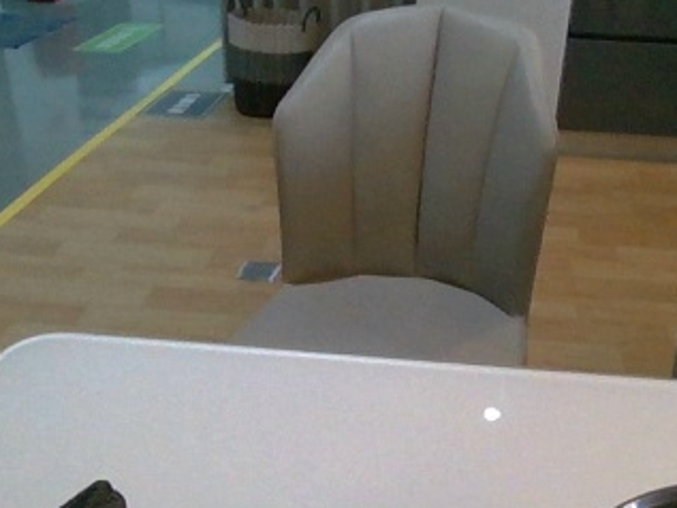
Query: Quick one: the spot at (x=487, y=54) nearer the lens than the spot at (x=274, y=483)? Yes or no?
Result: no
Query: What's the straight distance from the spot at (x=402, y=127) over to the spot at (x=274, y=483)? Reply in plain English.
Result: Best guess: 943 mm.
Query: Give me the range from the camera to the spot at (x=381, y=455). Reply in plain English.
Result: The spot at (x=381, y=455) sits about 671 mm away.
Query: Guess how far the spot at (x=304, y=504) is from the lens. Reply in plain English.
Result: About 618 mm from the camera.
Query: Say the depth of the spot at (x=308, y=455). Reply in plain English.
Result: Looks like 672 mm.
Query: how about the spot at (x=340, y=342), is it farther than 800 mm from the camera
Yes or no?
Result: yes
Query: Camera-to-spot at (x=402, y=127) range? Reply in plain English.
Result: Approximately 1486 mm.
